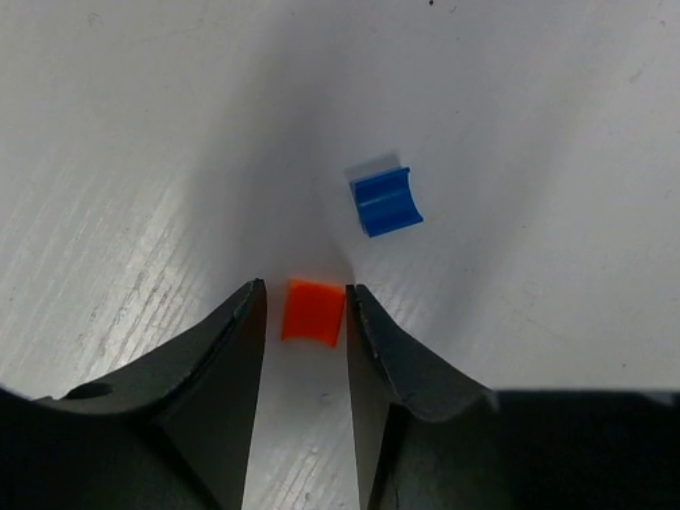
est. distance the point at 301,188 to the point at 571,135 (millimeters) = 81
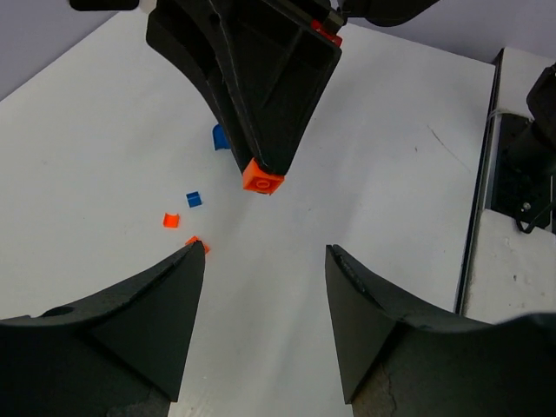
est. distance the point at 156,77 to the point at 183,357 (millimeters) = 540
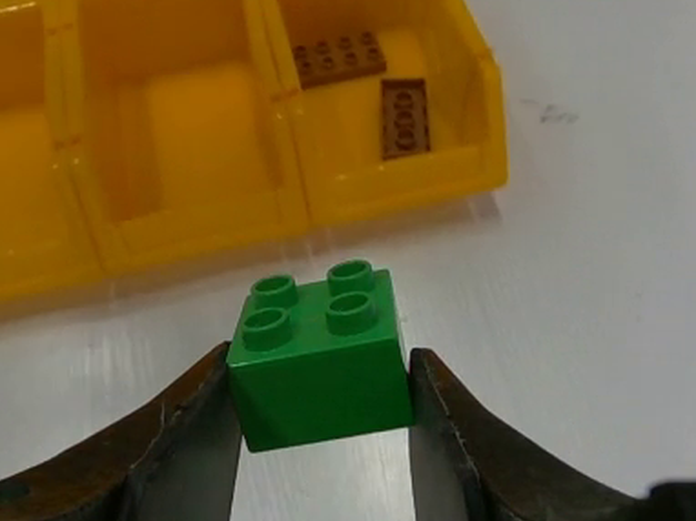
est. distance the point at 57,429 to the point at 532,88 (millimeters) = 373
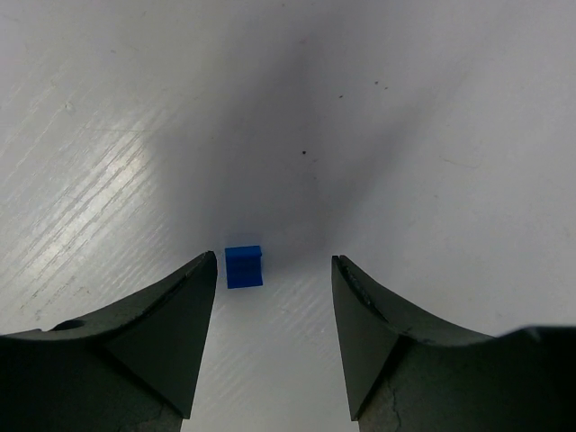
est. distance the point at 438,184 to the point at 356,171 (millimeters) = 42
